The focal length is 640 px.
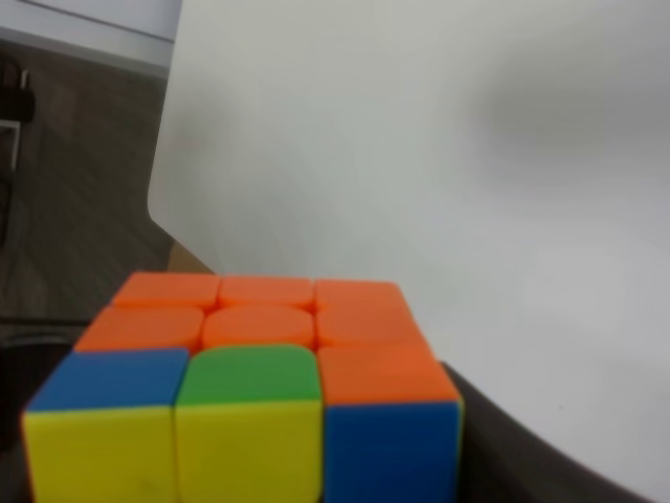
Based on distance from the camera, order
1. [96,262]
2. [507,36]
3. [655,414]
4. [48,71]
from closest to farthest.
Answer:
[655,414]
[507,36]
[96,262]
[48,71]

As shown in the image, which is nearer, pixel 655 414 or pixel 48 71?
pixel 655 414

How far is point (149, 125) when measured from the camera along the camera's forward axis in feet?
7.427

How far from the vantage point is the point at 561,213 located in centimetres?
34.8

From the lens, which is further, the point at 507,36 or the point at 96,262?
the point at 96,262

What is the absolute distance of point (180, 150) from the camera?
0.728 metres

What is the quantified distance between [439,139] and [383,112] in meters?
0.060

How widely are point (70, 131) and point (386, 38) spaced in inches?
113.97

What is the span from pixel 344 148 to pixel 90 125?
2.562 m

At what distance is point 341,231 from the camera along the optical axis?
0.494m

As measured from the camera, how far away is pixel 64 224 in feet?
10.029

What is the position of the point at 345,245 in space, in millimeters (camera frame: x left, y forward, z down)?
(-4, 489, -15)

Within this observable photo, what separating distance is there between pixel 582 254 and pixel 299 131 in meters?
0.280

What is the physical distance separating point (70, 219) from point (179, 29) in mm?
2490

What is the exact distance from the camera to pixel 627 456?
318mm

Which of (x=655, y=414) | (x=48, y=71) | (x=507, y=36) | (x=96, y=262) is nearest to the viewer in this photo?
(x=655, y=414)

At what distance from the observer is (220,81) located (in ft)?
2.144

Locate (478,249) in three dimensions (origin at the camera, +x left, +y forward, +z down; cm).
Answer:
(-8.4, 39.0, -0.9)

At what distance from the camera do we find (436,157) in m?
0.418

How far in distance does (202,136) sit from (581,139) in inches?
17.52

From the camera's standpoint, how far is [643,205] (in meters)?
0.318

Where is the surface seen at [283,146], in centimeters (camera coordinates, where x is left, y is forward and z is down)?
(5.0, 56.0, -10.4)

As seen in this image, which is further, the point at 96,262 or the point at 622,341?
the point at 96,262
